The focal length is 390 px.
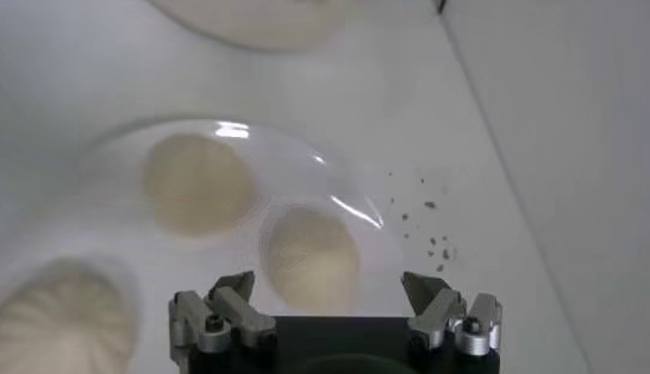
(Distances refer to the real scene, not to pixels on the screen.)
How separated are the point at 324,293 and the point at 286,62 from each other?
253mm

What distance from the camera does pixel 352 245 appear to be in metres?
0.365

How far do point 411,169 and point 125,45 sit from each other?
321 mm

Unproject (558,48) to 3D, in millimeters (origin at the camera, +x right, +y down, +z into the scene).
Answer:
(271, -161, 458)

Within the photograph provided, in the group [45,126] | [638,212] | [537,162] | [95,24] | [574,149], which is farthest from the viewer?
[537,162]

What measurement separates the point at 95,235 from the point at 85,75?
148 mm

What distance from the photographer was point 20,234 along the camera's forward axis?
0.243 m

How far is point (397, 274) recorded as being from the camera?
37.2cm

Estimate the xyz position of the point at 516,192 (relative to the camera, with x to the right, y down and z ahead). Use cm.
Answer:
(24.9, 0.7, 51.6)

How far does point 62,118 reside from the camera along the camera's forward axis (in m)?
0.305

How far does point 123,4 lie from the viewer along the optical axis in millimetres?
371

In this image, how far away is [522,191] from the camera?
0.511 meters

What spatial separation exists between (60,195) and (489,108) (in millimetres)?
512

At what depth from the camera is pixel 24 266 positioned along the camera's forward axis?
240 millimetres

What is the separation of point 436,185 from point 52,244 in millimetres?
377

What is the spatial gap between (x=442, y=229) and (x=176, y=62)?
0.327m

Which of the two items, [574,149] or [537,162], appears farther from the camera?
[537,162]

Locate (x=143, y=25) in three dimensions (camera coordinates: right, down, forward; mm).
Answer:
(-177, -157, 371)

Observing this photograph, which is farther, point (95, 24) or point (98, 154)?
point (95, 24)

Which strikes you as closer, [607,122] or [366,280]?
[366,280]

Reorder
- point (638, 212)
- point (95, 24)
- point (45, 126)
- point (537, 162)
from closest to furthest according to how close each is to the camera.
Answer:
point (45, 126)
point (95, 24)
point (638, 212)
point (537, 162)

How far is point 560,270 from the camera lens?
471 millimetres

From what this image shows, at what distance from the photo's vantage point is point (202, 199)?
0.308 m
